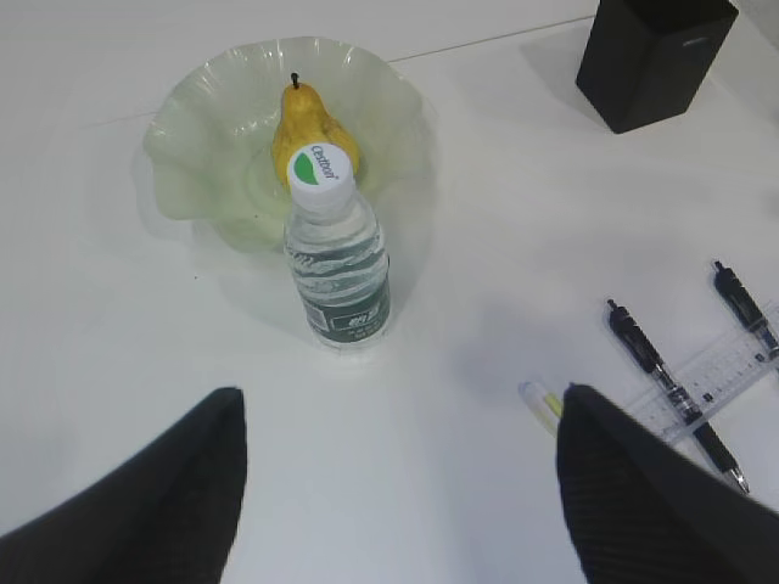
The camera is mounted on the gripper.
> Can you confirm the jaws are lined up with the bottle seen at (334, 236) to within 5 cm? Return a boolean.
True
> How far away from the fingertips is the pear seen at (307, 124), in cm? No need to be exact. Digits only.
36
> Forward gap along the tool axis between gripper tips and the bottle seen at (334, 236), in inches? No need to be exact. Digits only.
8
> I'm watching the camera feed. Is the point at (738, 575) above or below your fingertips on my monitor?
Below
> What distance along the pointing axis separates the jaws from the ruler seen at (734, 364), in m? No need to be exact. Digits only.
0.26
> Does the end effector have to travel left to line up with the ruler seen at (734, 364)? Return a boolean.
False
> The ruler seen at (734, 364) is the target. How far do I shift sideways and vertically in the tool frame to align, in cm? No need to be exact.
right by 23, down by 13
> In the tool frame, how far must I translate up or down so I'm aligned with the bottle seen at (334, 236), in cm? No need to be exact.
down by 2
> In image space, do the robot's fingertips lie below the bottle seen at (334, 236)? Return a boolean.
True
